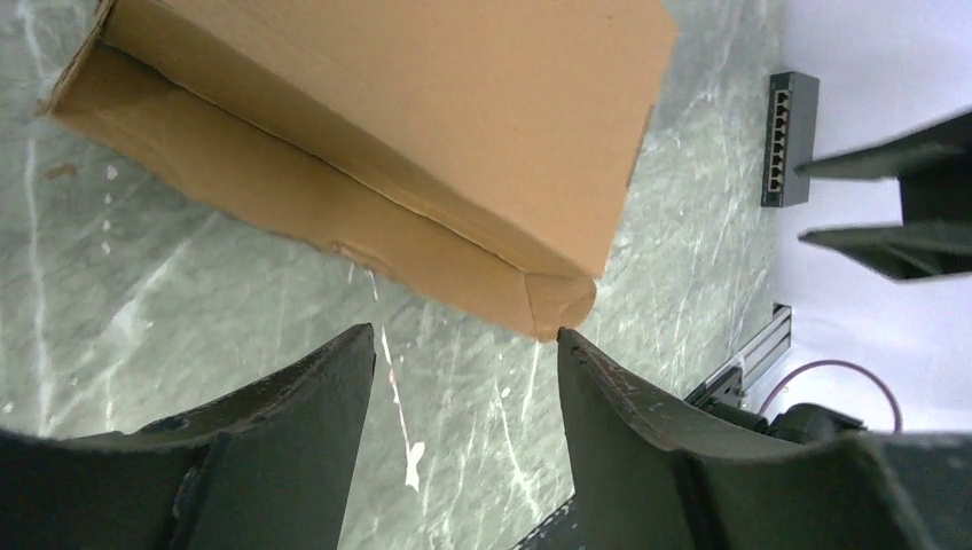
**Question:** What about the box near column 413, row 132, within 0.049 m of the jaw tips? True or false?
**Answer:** False.

